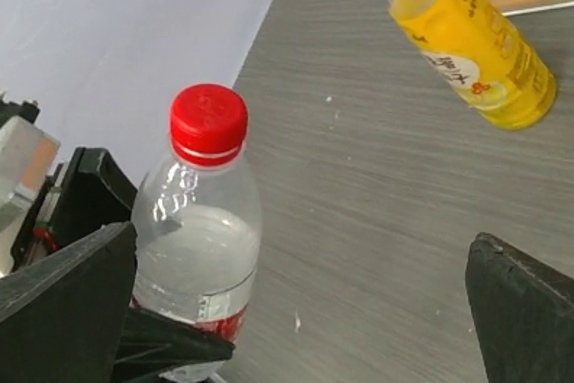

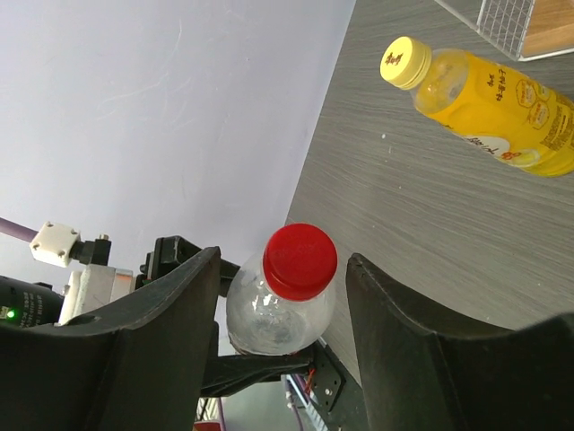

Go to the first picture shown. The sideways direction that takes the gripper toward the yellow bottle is right.
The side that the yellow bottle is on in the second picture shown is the right.
